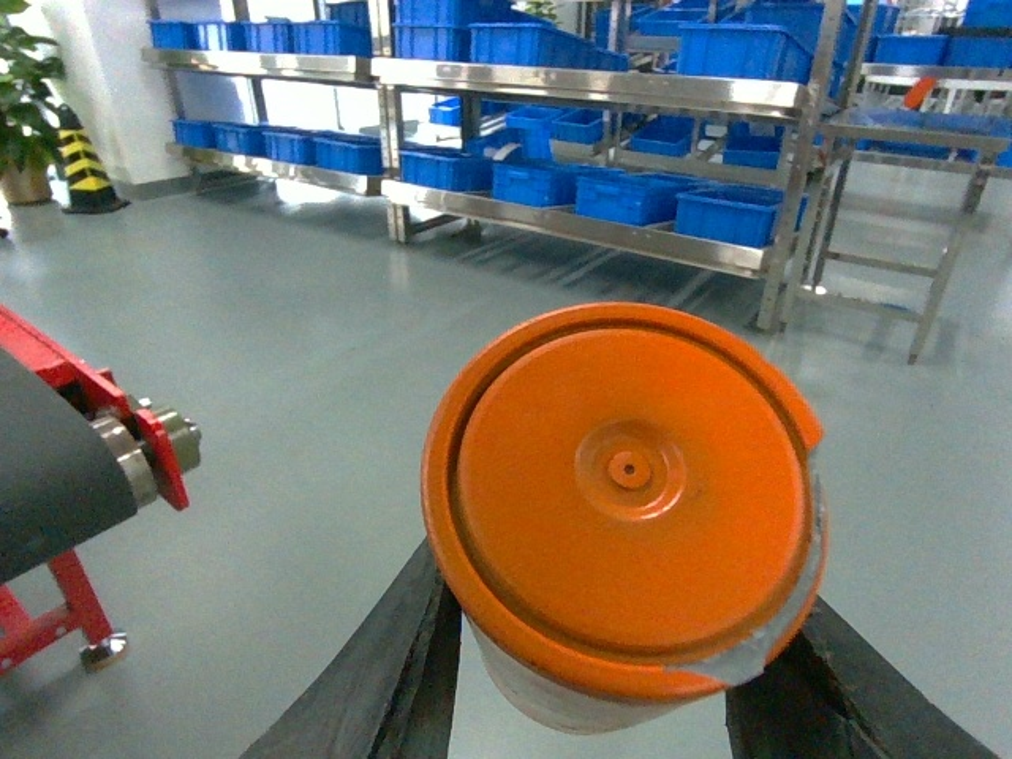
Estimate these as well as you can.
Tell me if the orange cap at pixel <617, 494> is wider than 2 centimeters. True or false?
True.
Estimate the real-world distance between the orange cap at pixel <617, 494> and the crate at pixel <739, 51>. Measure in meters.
Approx. 2.375 meters.
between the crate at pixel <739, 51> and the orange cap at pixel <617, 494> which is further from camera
The crate.
